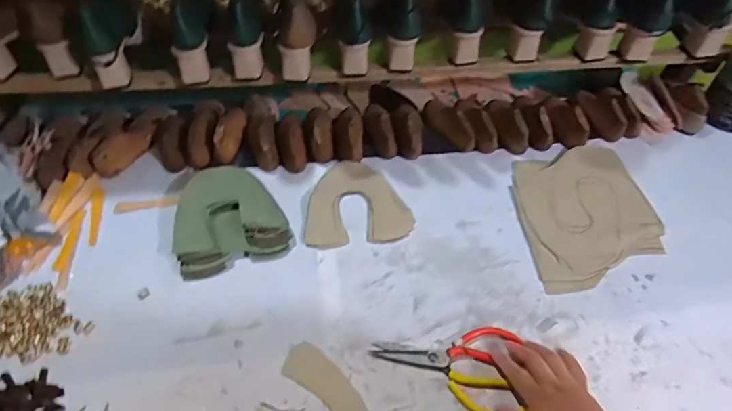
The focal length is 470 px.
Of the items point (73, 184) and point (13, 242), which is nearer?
point (13, 242)

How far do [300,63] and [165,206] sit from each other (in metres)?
0.338

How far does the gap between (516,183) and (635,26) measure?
13.97 inches

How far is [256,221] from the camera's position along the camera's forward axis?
711mm

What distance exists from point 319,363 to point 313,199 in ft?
0.920

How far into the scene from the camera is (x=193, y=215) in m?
0.729

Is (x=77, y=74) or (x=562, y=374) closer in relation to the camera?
(x=562, y=374)

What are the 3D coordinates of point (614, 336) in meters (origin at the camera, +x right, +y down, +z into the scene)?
(0.346, 0.182, 0.654)

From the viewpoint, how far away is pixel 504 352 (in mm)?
610

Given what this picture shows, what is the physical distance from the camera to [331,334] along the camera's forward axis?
65.4 cm

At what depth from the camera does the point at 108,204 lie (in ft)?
2.593

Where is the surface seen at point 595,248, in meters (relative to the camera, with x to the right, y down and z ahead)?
(0.359, 0.068, 0.734)

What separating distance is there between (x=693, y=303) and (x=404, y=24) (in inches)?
24.36

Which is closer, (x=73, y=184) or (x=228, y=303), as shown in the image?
(x=228, y=303)

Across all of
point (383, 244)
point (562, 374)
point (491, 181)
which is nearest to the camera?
point (562, 374)

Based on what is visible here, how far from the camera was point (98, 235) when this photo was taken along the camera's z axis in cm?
75.0

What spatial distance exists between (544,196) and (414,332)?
34.0cm

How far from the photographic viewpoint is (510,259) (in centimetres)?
72.7

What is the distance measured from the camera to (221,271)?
0.710 m

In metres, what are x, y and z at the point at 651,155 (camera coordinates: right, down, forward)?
(0.531, -0.093, 0.879)

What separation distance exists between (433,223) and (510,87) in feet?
2.043

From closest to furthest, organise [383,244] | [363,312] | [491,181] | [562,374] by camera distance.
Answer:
1. [562,374]
2. [363,312]
3. [383,244]
4. [491,181]

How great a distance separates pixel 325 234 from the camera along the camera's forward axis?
0.753 meters
